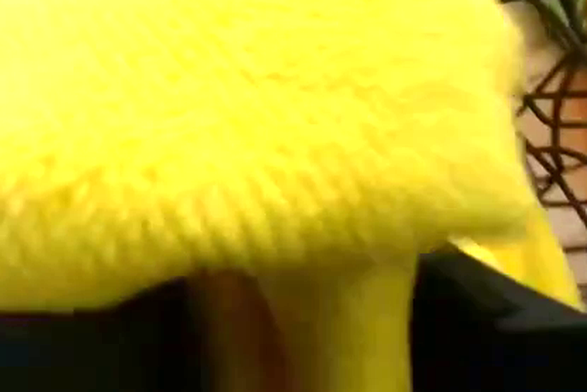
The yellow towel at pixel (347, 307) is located 0.047 m from the end effector's fingertips.
